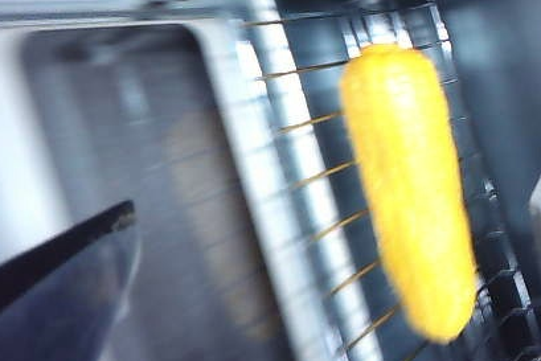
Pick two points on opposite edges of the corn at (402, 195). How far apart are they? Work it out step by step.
Physical span ≈ 4.2 cm
Endpoints: (369, 204), (459, 181)
Span in pixels = √((459 − 369)² + (204 − 181)²) = 93 px
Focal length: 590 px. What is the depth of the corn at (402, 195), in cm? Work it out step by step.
Distance = focal length × physical span ÷ span in pixels = 590 × 4.2 ÷ 93 = 26.6 cm
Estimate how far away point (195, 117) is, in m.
0.30
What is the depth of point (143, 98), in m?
0.28
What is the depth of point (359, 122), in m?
0.27
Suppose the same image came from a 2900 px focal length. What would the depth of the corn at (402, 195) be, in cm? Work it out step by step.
Distance = focal length × physical span ÷ span in pixels = 2900 × 4.2 ÷ 93 = 131.0 cm
